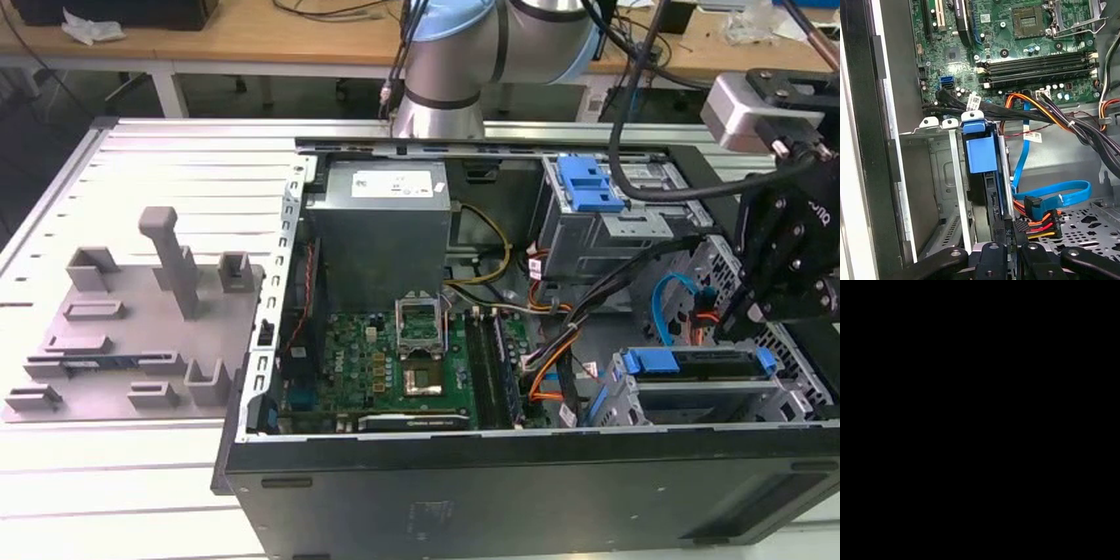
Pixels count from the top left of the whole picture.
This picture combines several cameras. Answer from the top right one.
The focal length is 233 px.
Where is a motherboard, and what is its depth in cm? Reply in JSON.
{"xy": [1030, 35], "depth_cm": 31.6}
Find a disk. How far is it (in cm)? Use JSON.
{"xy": [982, 149], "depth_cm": 18.0}
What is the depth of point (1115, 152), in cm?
24.0
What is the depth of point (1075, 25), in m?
0.30
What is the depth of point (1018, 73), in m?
0.31
